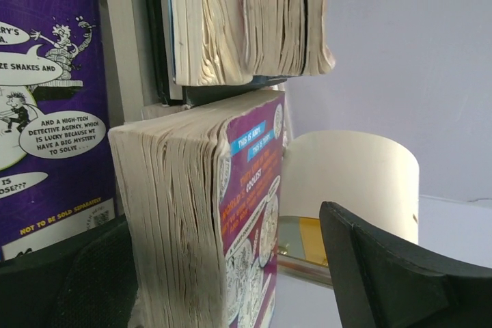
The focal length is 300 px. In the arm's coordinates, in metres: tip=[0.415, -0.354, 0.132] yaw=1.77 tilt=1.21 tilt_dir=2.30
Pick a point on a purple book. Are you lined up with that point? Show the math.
Purple book: pixel (37, 173)
Going straight down, the gripper lands at: (235, 204)
Offset right in the picture ≈ -0.034 m
Offset up in the picture ≈ 0.014 m
Picture right, in the arm's axes = (cos(yaw), sin(yaw)) = (cos(1.77), sin(1.77)) = (-0.198, 0.980)
Picture up, in the arm's axes = (-sin(yaw), cos(yaw)) = (-0.980, -0.198)
Move = offset right · picture right + offset up · picture up = -0.034 · (-0.198, 0.980) + 0.014 · (-0.980, -0.198) = (-0.007, -0.036) m
Target = tip + move = (0.415, -0.354) + (-0.007, -0.036) = (0.408, -0.390) m
Length of the move = √((-0.007)² + (-0.036)²) = 0.037 m
Lined up (within 0.02 m)? 0.037 ≥ 0.02, so no
